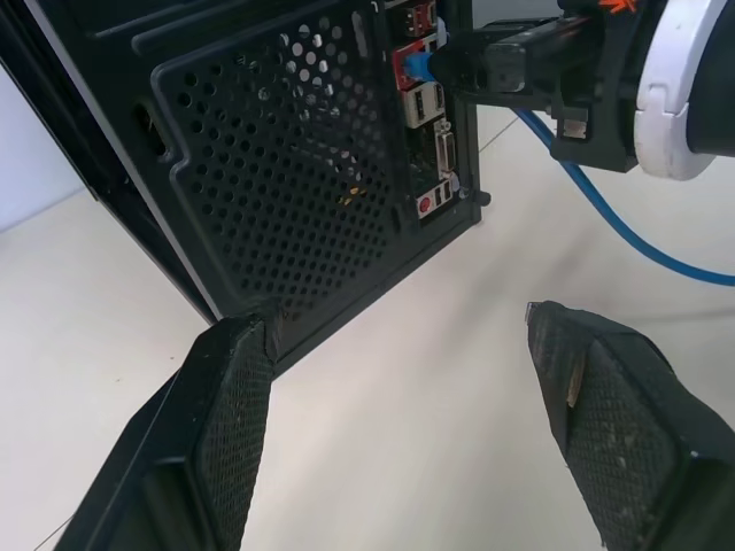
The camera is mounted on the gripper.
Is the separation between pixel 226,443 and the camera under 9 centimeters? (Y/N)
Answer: Y
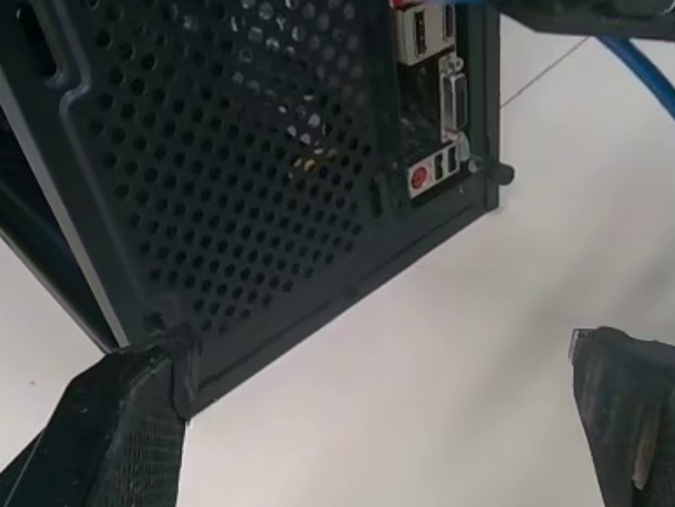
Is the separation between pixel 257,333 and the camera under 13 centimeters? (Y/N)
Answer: N
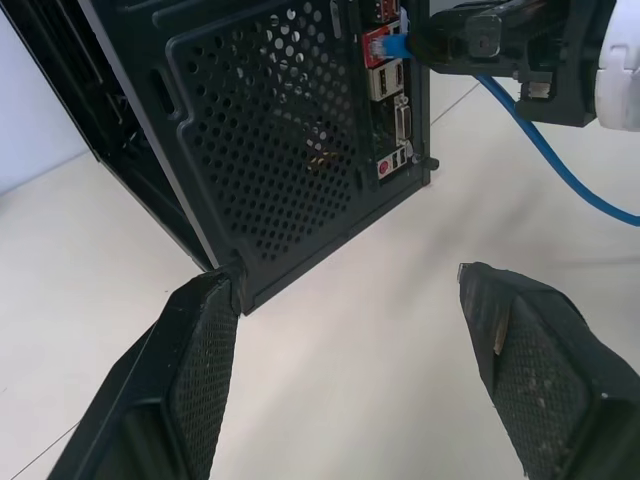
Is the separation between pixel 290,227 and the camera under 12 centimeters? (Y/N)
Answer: N
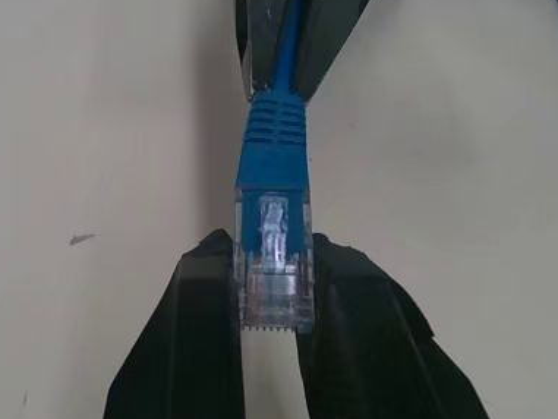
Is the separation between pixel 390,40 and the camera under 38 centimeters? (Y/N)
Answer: Y
